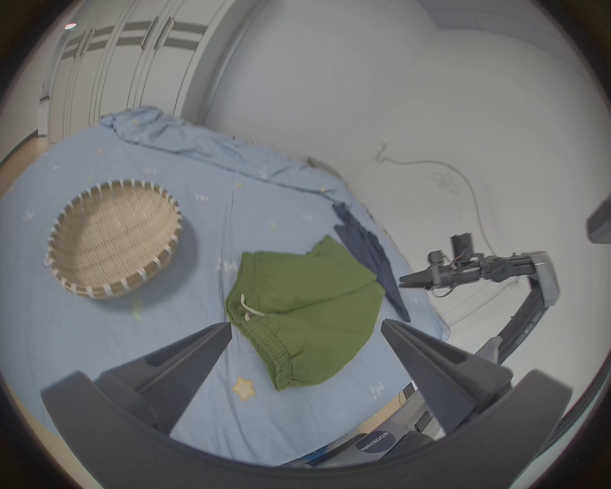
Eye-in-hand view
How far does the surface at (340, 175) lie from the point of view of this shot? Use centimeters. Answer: The depth is 178 cm.
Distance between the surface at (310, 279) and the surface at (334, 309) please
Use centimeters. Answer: About 10 cm apart.
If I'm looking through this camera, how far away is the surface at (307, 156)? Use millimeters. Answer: Roughly 1689 mm from the viewpoint.
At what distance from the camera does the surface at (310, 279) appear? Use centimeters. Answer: Approximately 39 cm.
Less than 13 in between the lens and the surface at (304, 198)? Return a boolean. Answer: false
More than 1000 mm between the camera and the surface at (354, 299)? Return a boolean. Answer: false
